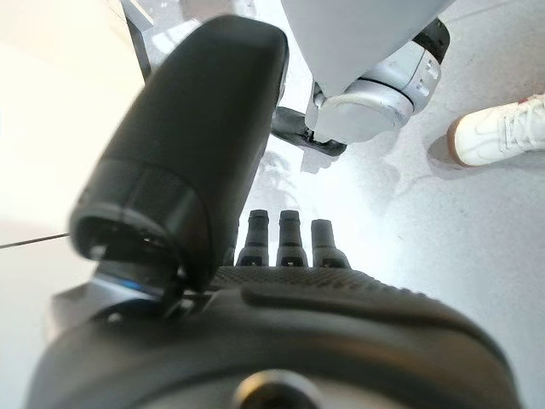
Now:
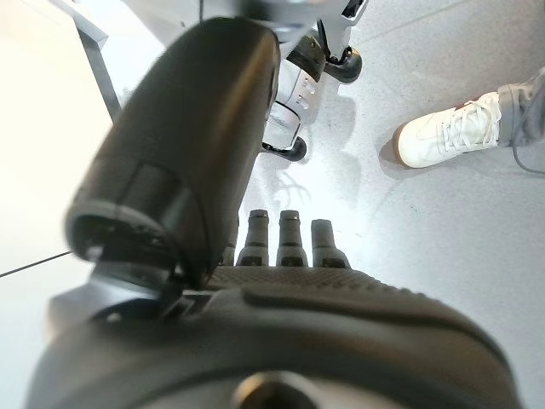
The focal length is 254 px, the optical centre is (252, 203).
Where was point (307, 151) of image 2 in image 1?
[348, 146]
